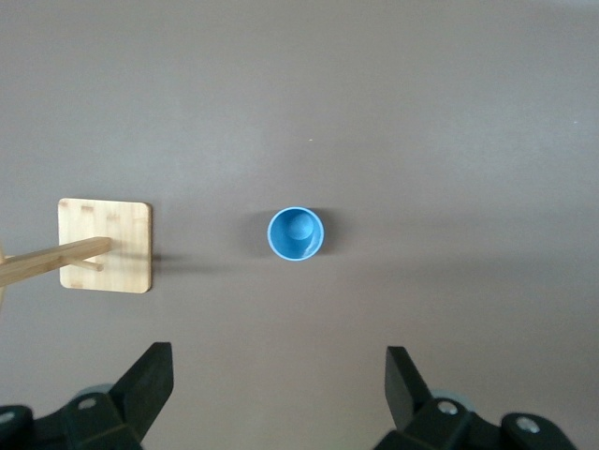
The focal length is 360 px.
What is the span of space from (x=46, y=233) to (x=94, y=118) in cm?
22.2

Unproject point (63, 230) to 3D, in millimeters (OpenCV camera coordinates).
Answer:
(-413, 2, 622)

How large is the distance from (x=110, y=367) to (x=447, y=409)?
71.3 centimetres

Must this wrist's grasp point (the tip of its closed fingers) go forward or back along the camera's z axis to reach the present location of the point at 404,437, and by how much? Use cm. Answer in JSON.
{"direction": "back", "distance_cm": 7.8}

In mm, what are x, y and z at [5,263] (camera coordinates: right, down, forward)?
(-339, 40, 410)

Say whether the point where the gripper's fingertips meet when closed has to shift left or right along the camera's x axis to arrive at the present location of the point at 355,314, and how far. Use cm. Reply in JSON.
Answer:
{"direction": "right", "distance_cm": 10.2}

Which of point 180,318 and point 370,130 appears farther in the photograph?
point 180,318

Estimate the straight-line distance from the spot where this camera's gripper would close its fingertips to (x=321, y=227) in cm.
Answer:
40.2

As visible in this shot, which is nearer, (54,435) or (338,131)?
(54,435)

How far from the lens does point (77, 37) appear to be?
59.5 cm

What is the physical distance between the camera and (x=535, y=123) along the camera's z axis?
586mm

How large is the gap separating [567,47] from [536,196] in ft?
0.777

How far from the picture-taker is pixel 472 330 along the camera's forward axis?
628 mm

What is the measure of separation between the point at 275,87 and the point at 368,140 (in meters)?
0.175

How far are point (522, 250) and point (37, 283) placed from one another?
85.3cm

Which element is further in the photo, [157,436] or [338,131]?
[157,436]

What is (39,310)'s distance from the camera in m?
0.654

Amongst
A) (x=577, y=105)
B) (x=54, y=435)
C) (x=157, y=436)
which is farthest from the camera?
(x=157, y=436)

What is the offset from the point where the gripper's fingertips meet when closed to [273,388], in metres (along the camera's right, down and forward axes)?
(-0.042, 0.226, 0.490)

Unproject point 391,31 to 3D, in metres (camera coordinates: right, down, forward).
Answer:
(0.143, -0.316, 0.577)

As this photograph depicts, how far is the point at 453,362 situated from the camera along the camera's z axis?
63.6 centimetres

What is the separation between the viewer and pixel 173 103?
23.72 inches

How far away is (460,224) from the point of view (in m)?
0.609

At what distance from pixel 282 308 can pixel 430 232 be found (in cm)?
28.7

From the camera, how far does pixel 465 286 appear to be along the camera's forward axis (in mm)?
620

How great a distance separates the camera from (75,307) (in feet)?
2.136

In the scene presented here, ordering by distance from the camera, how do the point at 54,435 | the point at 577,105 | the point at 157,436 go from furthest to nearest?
1. the point at 157,436
2. the point at 577,105
3. the point at 54,435
